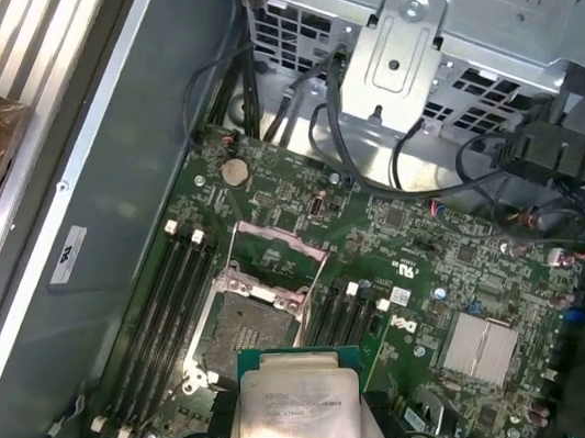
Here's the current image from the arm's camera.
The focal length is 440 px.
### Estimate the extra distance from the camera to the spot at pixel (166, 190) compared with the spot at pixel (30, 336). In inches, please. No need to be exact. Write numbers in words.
five inches

